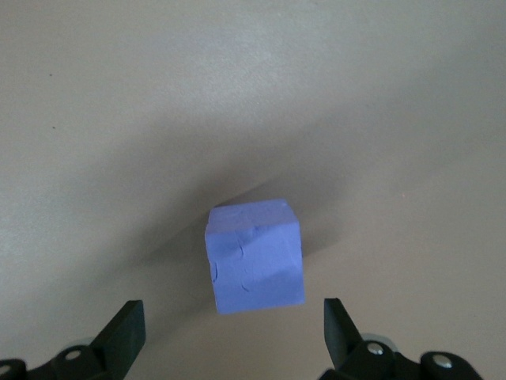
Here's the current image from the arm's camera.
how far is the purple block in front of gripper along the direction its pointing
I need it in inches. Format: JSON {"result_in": 1.1}
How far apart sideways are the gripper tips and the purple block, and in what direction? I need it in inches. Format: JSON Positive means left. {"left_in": -0.4}
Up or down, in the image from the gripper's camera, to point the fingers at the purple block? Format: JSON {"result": "up"}
